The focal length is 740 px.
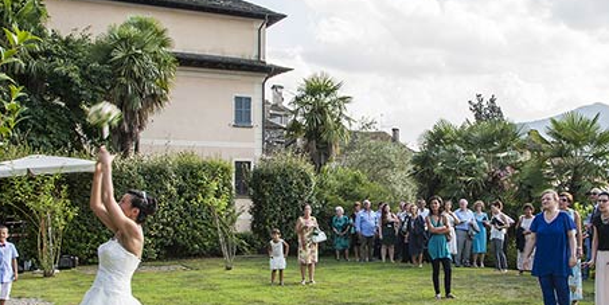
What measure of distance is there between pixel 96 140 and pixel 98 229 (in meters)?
7.12

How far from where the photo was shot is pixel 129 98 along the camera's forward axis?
94.6 ft

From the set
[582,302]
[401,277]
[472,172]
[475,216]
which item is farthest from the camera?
[472,172]

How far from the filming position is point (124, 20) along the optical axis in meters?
35.4

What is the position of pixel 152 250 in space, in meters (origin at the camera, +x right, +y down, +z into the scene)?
(-5.00, 3.27, 25.08)

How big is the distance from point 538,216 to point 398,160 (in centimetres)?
3688

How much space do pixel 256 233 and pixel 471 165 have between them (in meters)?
8.55

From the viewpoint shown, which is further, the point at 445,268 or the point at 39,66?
the point at 39,66

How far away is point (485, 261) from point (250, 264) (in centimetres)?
781

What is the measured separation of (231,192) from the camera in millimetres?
27171

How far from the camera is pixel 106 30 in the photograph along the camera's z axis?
34579 mm

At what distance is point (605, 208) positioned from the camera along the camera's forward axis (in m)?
10.6

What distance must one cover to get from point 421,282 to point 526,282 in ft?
8.07

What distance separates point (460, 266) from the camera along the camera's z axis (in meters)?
22.2

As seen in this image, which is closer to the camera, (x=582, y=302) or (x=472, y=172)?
(x=582, y=302)

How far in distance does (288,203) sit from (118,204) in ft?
69.2

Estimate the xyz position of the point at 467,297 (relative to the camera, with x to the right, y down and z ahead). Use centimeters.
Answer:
(320, 286, 1434)

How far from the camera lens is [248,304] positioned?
45.4 ft

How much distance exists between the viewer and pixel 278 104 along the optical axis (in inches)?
2951

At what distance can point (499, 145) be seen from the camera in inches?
1141

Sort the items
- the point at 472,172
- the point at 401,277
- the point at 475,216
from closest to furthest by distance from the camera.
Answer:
1. the point at 401,277
2. the point at 475,216
3. the point at 472,172

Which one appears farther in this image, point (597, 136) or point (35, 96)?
point (35, 96)

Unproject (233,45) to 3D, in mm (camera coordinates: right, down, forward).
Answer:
(-3474, -5301, 37523)
